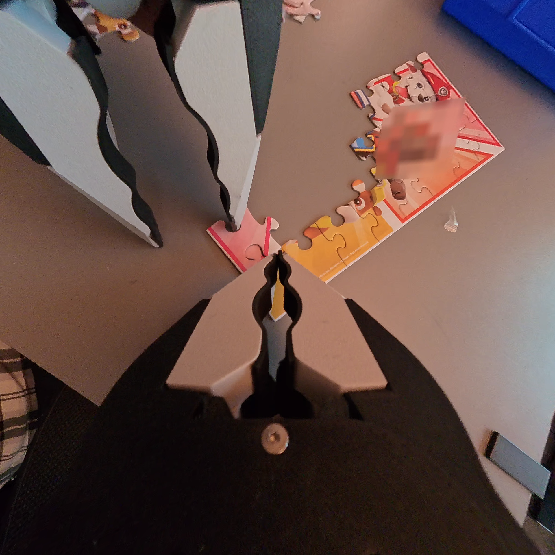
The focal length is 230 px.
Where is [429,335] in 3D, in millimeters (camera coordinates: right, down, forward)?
(109, 42, 168)

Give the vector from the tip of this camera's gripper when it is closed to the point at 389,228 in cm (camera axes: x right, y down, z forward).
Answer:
(8.6, -2.3, 2.7)

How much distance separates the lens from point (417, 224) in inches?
7.24

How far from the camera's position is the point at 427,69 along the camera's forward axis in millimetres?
216

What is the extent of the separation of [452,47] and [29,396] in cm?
54.2

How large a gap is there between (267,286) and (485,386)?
181 millimetres

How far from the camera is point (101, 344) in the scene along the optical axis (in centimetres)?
13.4

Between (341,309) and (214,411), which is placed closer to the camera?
(214,411)

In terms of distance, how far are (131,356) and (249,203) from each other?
0.400ft

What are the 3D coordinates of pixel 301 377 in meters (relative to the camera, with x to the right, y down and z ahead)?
(0.007, 0.031, 0.071)

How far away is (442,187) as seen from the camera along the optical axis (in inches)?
7.64

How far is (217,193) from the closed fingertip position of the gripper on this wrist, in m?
0.061

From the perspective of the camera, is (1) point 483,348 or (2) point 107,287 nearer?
(2) point 107,287

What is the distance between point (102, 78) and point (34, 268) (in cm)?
11.6

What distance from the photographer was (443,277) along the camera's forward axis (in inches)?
7.03

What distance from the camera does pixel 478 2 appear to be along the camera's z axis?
0.696 feet

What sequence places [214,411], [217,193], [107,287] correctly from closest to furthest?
1. [214,411]
2. [107,287]
3. [217,193]

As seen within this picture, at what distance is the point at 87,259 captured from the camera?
0.141 m

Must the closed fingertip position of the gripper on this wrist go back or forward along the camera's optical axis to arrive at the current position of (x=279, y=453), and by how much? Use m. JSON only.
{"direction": "back", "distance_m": 0.105}

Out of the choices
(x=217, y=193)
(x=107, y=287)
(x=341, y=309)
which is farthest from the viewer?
(x=217, y=193)

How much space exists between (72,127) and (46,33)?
23 millimetres

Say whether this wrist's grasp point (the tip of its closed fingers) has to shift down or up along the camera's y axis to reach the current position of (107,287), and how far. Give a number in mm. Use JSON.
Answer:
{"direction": "down", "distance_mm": 21}

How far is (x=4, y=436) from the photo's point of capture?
0.226 meters

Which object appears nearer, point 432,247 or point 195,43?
point 195,43

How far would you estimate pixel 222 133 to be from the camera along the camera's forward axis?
9.7 cm

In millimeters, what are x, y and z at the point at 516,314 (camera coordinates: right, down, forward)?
(187, 29, 182)

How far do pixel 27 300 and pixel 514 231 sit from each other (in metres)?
0.352
